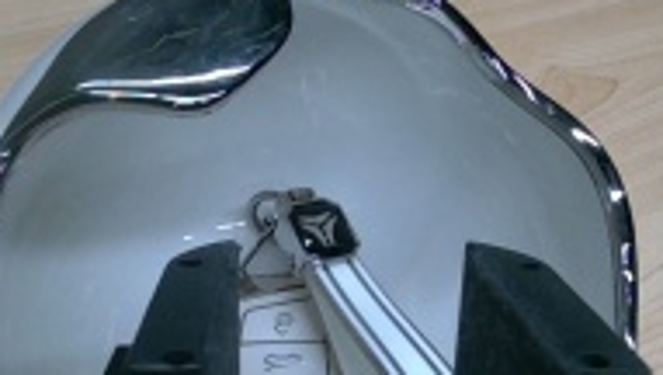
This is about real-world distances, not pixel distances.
Query: So how far is pixel <380, 178> from pixel <334, 262>? Tell me briefly.
Result: Roughly 2.7 cm.
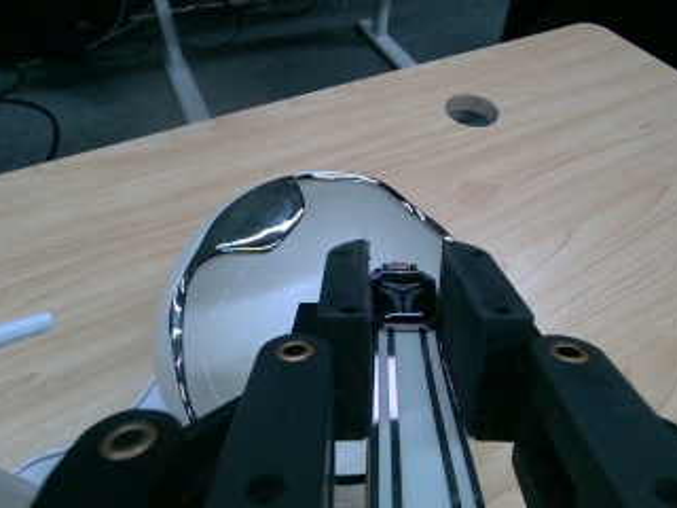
Query: So how far is pixel <659, 115> from pixel <536, 56>? Tell me briefly.
Result: Roughly 13.6 cm.
